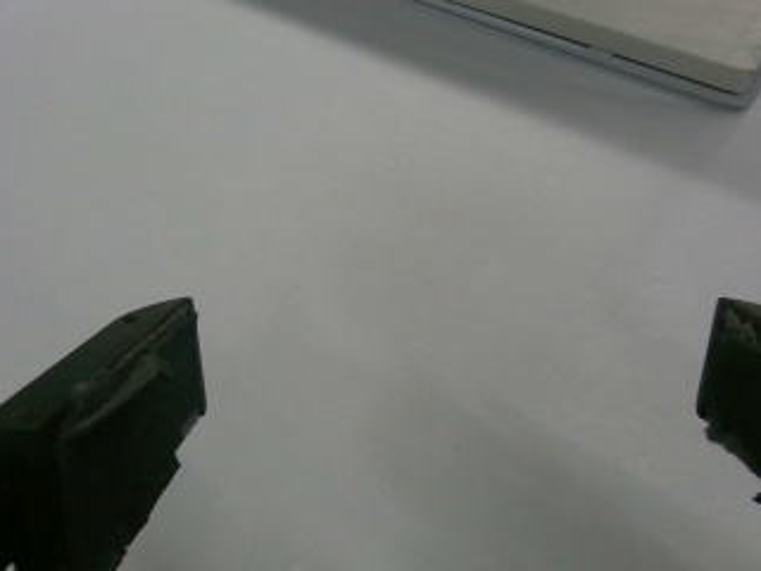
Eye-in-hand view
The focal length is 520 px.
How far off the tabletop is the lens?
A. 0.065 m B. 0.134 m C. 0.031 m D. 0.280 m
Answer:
B
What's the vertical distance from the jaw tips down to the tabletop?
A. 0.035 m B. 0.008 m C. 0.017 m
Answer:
A
